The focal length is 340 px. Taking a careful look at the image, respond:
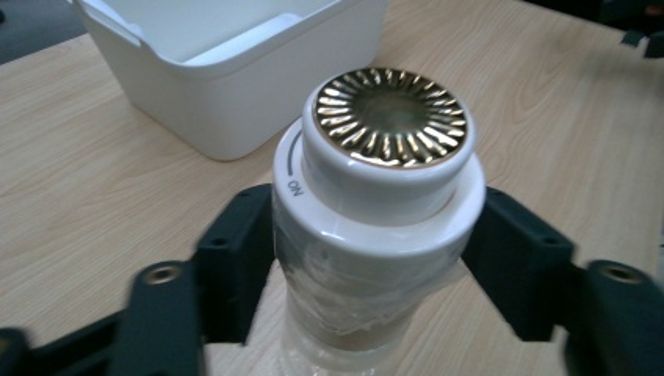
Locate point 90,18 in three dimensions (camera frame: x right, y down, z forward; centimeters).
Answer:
(-17.5, -12.3, 24.4)

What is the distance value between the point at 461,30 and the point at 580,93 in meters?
0.166

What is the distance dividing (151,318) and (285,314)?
0.169m

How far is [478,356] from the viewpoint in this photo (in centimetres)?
20.1

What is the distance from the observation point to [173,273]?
67 millimetres

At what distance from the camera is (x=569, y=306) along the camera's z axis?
7.0cm

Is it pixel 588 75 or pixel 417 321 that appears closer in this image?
pixel 417 321

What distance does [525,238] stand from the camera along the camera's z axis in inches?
2.85

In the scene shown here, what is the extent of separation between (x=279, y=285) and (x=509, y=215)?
172 millimetres

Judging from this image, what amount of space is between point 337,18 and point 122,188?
8.73 inches

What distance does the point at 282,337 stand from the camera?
20.0 cm

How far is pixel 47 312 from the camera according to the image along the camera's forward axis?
0.204 m

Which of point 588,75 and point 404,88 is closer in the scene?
point 404,88

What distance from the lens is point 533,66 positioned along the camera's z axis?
40.4 cm

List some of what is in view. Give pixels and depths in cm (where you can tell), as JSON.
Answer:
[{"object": "bottle", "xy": [376, 235], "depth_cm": 6.9}, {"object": "cap", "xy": [390, 127]}]

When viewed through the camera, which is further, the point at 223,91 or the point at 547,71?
the point at 547,71

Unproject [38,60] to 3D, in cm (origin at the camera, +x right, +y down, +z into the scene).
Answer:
(-31.8, -13.8, 36.5)

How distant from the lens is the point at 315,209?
72 millimetres
